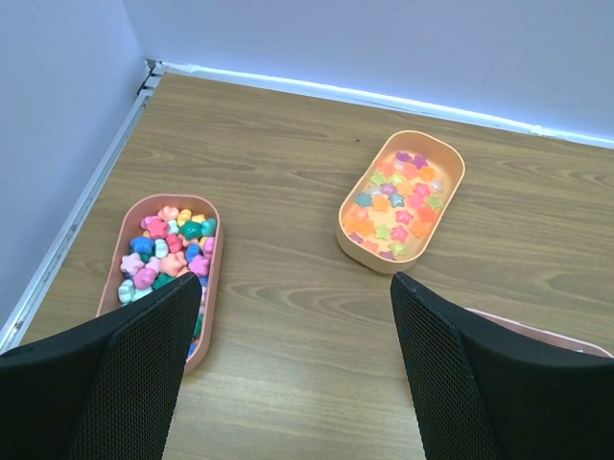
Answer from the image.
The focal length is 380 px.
### Is the fingertip distance to the peach oblong tray near (390, 213) shorter than 20 centimetres? (yes/no)
no

